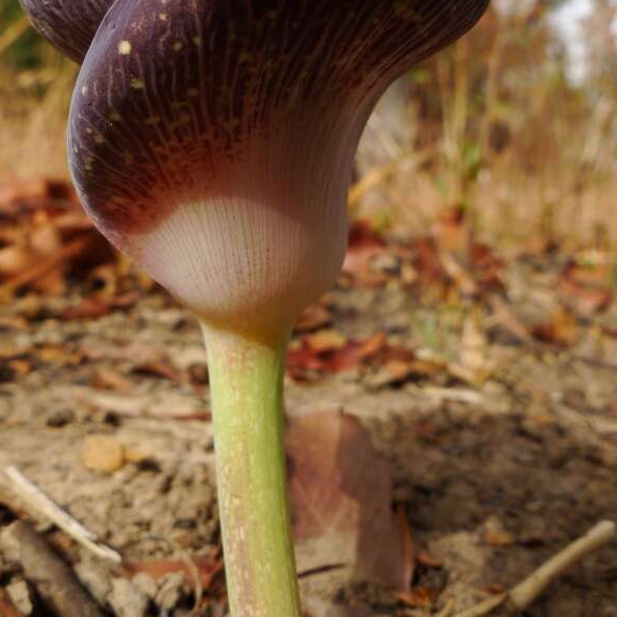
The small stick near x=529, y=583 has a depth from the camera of 0.341 m.
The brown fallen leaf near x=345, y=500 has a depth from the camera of 0.370 m.
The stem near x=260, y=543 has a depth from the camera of 0.269 m.
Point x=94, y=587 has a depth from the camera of 0.343 m.
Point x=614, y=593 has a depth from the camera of 0.360 m.
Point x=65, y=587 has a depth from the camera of 0.334 m.
